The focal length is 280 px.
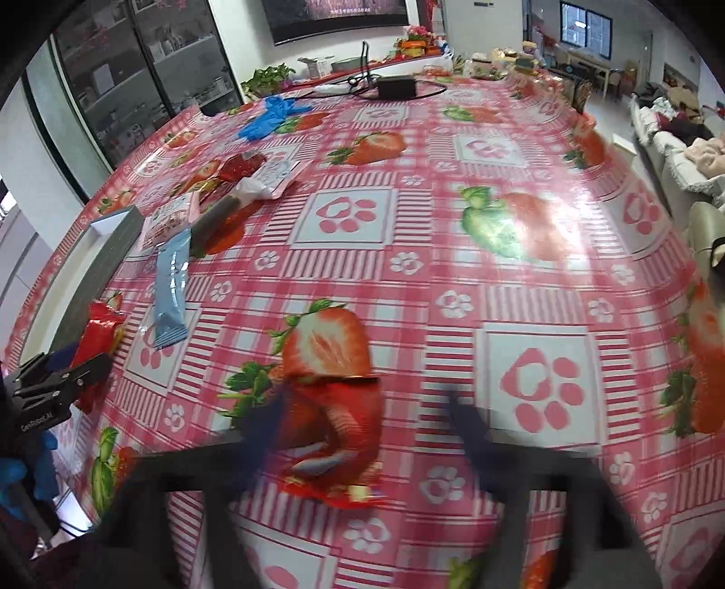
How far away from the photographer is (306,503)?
4.08 inches

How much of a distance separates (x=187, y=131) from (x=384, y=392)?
2.514 ft

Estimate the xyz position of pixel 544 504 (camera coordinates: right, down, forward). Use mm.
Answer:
(81, 88, 84)

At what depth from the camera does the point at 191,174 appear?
1.085 ft

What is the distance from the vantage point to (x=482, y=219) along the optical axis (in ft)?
0.588

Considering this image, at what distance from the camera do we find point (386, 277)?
6.50 inches

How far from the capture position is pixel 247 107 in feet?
1.667

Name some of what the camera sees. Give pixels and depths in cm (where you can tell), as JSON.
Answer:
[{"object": "sofa", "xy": [707, 218]}, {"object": "small red packet", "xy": [335, 422], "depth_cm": 11.6}]

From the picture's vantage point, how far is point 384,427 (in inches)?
4.72

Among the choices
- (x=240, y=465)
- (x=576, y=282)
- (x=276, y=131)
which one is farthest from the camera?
(x=276, y=131)

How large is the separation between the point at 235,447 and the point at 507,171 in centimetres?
27.5

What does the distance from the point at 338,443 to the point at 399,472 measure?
0.030 metres

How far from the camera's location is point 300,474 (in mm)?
104

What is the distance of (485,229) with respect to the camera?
0.174m

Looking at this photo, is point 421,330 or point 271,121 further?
point 271,121

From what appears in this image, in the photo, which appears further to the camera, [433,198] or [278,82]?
[278,82]

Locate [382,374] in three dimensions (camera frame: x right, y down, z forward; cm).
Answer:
(0.8, 3.2, 13.4)

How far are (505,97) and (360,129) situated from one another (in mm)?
279
